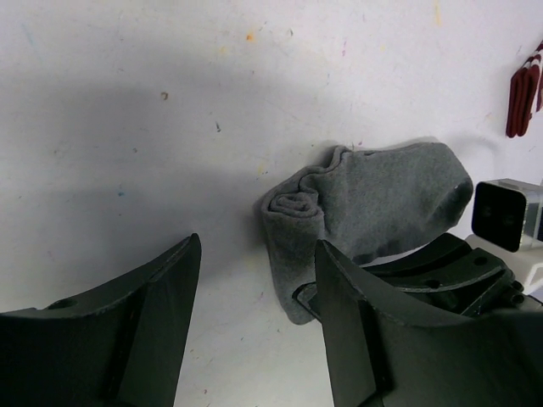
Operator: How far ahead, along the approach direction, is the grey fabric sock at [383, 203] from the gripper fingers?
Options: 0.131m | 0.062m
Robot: 0.062m
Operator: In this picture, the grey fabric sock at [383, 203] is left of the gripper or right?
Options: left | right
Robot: right
